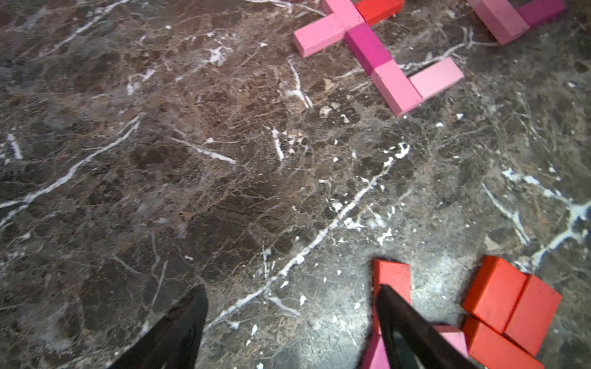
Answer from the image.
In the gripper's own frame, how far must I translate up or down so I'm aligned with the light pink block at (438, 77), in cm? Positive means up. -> 7.8
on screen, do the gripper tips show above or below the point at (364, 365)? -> above
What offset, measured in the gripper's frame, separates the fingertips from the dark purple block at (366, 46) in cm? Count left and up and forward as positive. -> -9.5, 10.9, 23.6
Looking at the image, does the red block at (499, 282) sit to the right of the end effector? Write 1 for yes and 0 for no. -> 1
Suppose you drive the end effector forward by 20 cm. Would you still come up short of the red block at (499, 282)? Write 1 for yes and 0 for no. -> 0
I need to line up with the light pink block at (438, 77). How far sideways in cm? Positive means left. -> -17.7
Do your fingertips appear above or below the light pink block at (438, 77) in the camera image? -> below
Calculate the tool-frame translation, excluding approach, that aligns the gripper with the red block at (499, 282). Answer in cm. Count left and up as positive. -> -20.0, -8.4
